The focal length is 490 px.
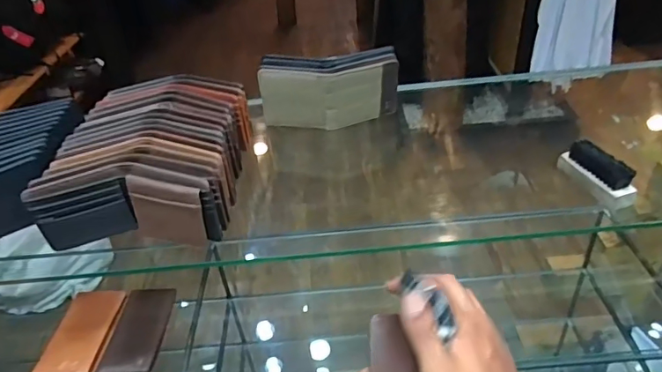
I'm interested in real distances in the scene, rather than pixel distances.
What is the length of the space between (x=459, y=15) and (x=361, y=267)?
1.309 m

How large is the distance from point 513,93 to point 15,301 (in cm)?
258.3

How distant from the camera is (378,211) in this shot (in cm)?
237.2

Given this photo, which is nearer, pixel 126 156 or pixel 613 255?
pixel 126 156

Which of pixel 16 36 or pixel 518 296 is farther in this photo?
pixel 16 36

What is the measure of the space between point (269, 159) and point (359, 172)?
1.494ft

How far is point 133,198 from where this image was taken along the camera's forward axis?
562mm

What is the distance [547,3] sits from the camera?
2342 mm

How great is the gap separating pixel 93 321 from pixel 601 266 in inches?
48.74

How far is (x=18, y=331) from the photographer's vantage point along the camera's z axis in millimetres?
1940

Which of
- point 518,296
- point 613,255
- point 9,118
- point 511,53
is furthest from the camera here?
point 511,53

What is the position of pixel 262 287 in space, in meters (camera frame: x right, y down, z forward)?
(-0.273, 0.407, 1.955)

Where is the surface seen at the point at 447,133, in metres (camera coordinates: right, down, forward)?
(0.680, -0.305, 2.884)

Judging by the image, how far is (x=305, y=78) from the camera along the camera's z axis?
2.388ft

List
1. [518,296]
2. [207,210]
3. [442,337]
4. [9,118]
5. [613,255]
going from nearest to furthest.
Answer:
[442,337] → [207,210] → [9,118] → [613,255] → [518,296]

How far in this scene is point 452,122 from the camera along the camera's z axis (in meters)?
2.852

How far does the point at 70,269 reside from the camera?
1874 millimetres

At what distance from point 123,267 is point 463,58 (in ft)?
6.233

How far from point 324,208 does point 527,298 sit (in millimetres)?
989

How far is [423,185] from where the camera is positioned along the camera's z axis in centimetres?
242.6

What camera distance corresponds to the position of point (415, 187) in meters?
2.427

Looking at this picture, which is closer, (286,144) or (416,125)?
(286,144)

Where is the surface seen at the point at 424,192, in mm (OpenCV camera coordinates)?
(458, 33, 2411)
